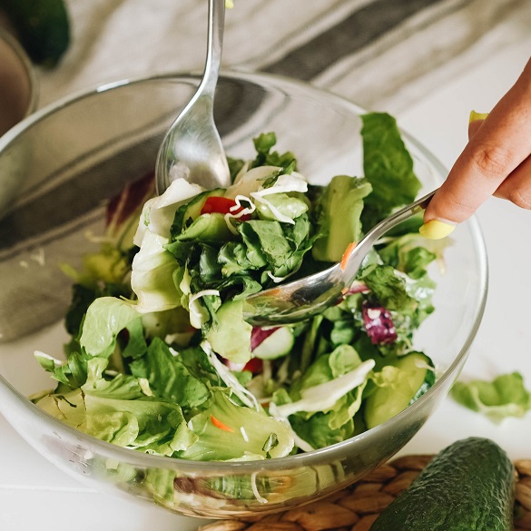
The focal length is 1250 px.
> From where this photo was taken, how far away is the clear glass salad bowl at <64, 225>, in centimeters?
About 59.7cm.
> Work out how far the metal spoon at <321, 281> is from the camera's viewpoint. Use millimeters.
It's about 496mm away.
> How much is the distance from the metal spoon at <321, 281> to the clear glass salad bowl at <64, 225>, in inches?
I'd say 6.1in.
